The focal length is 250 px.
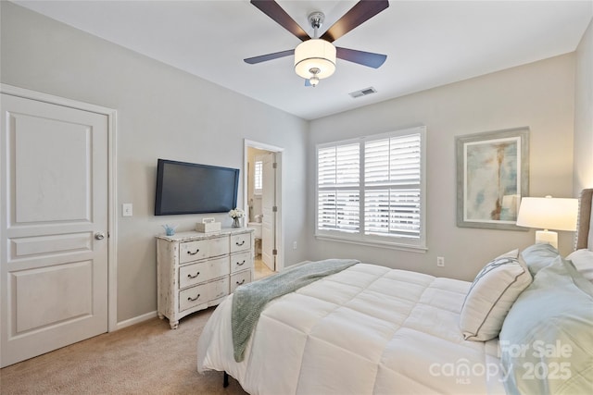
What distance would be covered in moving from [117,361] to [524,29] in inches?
176

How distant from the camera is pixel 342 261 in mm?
2500

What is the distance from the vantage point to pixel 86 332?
2.34m

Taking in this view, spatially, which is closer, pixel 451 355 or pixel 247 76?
pixel 451 355

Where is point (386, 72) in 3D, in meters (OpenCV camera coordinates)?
(1.08, -1.49, 3.04)

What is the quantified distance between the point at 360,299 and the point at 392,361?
0.56 m

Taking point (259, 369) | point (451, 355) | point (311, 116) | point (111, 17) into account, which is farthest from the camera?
point (311, 116)

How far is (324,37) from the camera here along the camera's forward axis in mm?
1912

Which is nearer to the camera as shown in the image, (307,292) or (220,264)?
(307,292)

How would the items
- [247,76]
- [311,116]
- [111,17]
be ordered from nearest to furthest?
[111,17], [247,76], [311,116]

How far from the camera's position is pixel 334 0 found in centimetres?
193

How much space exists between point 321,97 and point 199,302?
3.17m

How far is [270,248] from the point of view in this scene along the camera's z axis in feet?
15.1

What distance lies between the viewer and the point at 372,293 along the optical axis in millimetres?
1746

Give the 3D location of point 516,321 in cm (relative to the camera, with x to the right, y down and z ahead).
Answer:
(89, 50, 103)

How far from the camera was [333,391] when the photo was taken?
1173mm

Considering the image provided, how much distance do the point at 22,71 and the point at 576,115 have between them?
16.4 ft

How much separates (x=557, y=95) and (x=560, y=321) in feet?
9.92

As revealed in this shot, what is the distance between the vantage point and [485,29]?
2.26 meters

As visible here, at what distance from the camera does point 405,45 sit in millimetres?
2502

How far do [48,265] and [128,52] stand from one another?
2.14 meters

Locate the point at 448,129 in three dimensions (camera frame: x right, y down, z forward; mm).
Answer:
(2008, -904, 3359)

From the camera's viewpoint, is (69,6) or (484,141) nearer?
(69,6)
